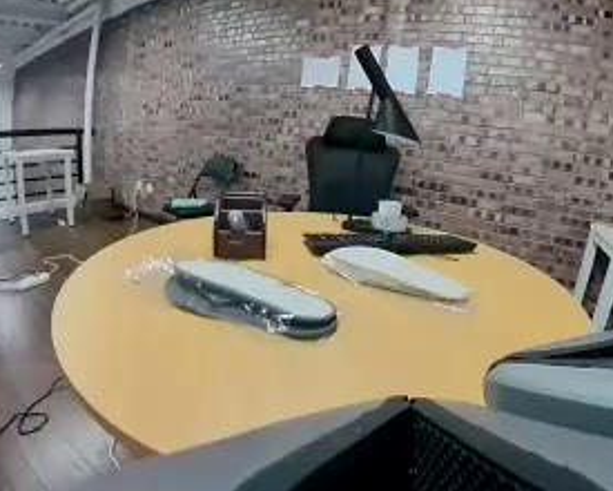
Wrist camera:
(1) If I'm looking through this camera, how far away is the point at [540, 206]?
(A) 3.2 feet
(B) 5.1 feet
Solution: B
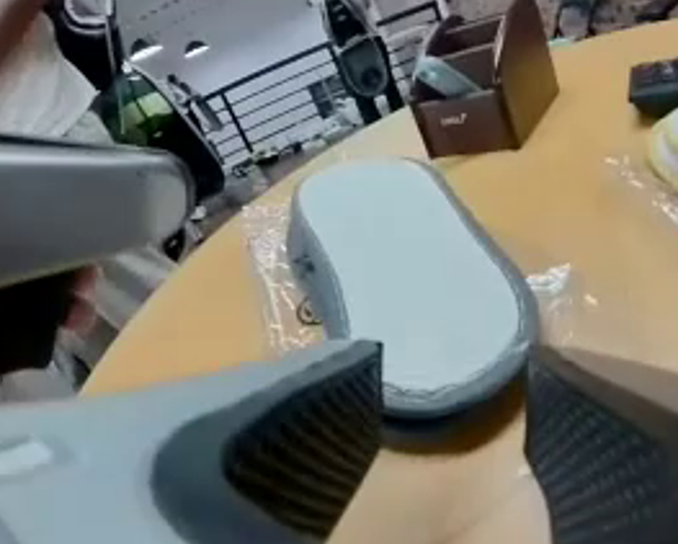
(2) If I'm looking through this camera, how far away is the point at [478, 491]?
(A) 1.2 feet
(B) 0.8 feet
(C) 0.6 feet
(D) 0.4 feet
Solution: D
